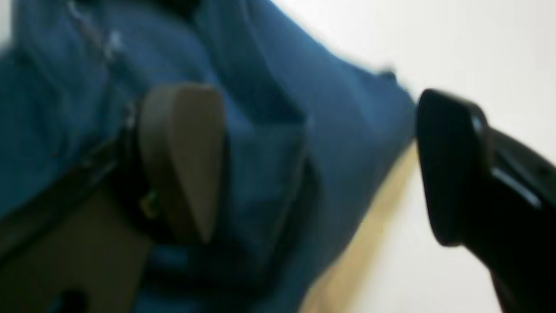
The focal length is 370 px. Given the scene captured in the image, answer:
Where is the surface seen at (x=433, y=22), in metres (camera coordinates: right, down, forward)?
(0.102, -0.088, 0.231)

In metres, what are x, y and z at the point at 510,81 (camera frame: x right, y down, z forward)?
(0.151, -0.049, 0.224)

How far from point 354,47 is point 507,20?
111 mm

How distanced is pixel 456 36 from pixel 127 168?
0.225 m

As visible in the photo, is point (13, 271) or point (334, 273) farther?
point (334, 273)

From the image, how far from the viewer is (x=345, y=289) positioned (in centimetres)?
19.7

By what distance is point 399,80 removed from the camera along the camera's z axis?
218 millimetres

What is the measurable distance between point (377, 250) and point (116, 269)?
15.1cm

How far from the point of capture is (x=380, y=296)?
19.7cm

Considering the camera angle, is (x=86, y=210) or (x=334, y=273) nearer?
(x=86, y=210)

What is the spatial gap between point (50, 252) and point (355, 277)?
0.163 meters

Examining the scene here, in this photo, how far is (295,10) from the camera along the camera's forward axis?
9.02 inches

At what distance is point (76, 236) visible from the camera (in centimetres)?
6.9

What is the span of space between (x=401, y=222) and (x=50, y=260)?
0.176 meters

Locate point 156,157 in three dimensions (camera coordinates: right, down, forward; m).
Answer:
(-0.024, 0.000, 0.079)

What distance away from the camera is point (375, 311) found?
195 millimetres

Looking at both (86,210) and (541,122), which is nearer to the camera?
(86,210)

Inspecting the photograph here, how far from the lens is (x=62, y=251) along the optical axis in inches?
2.58

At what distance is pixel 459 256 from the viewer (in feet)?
0.658

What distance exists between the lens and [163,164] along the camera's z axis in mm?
80
